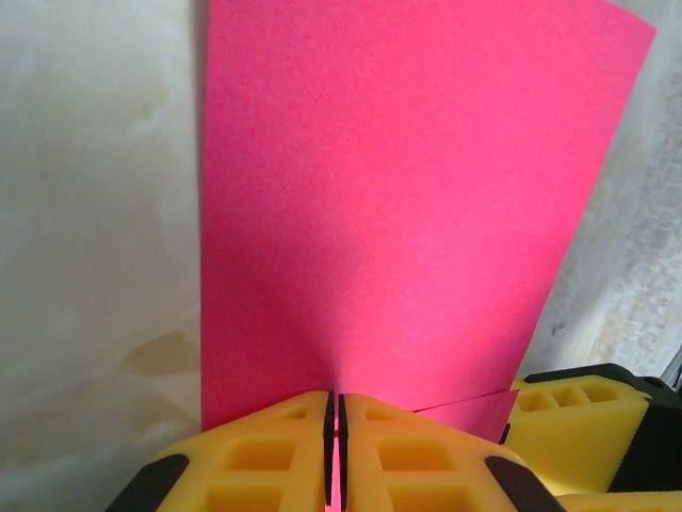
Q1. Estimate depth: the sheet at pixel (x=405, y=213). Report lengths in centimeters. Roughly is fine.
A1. About 9 centimeters.

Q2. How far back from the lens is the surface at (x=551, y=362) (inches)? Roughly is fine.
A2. I'd estimate 8 inches.

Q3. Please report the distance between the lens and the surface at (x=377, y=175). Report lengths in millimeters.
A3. Looks like 82 millimeters.

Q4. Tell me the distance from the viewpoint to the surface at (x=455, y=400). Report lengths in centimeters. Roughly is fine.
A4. I'd say 13 centimeters.

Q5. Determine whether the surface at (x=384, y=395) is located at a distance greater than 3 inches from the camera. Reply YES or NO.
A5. YES

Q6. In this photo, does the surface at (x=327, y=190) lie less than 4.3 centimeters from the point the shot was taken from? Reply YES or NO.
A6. NO

